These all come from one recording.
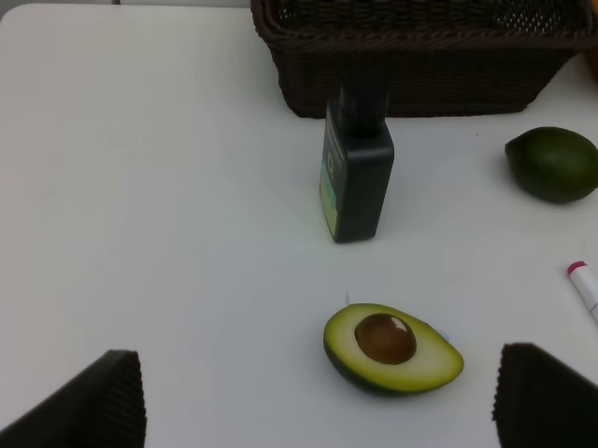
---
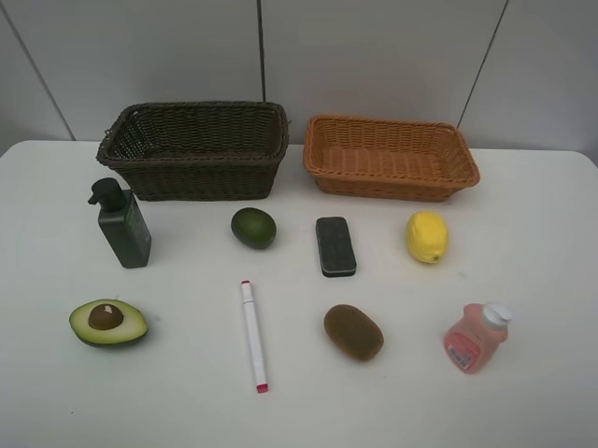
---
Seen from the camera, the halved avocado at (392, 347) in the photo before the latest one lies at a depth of 35.7 centimetres.
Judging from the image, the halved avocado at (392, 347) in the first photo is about 8.6 centimetres long.
